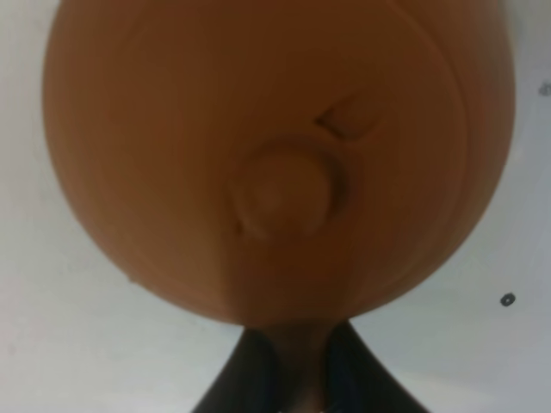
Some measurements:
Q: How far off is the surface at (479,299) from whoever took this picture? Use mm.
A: about 183 mm
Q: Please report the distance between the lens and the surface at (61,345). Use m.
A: about 0.185 m
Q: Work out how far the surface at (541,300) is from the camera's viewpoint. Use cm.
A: about 18.2 cm
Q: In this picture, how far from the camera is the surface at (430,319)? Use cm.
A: about 18.6 cm
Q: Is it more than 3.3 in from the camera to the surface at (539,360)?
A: yes
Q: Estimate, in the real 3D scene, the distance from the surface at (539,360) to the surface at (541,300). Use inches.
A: about 1.0 in
